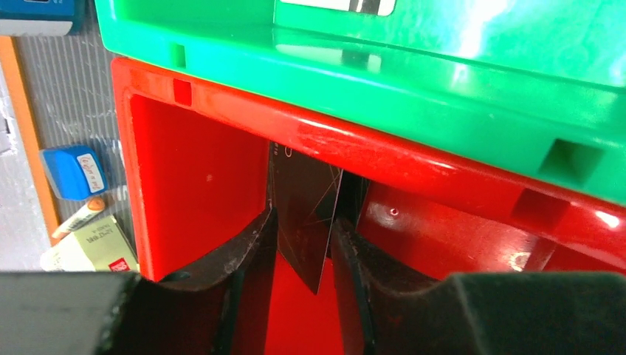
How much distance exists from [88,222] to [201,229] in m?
0.21

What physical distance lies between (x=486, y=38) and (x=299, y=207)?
10.0cm

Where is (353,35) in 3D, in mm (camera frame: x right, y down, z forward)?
(19, -61, 134)

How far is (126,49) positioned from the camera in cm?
9.3

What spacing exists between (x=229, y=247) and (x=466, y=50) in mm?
109

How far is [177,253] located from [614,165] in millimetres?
148

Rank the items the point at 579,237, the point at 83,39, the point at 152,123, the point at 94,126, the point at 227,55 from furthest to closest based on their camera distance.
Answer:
the point at 94,126, the point at 83,39, the point at 152,123, the point at 227,55, the point at 579,237

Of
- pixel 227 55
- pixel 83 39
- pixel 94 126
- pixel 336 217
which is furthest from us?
pixel 94 126

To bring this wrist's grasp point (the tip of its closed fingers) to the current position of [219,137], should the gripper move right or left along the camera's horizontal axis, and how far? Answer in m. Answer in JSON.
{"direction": "left", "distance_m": 0.036}

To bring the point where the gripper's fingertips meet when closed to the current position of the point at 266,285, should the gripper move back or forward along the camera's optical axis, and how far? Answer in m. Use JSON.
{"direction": "back", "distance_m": 0.036}

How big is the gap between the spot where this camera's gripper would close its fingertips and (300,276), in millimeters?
36

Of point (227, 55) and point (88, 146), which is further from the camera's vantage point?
point (88, 146)

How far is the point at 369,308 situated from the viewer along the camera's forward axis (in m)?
0.06

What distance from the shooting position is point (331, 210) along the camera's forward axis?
0.14m

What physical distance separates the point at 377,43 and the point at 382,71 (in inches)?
2.89

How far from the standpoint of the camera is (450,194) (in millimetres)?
62

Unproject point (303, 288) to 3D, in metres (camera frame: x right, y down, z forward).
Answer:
(-0.002, 0.057, 0.168)

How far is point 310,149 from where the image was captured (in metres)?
0.08

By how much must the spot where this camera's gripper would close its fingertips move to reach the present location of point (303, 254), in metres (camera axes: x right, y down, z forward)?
(0.001, 0.019, 0.008)

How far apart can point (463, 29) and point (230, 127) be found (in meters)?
0.10

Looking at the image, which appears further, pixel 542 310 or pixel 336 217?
pixel 336 217

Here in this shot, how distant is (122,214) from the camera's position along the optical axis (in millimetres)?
274

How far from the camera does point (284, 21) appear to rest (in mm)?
146

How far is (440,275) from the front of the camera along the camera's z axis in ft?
0.51

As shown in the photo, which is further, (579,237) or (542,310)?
(579,237)

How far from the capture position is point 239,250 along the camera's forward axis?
3.78 inches

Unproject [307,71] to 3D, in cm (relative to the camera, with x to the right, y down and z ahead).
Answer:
(0.0, -2.3, 6.7)
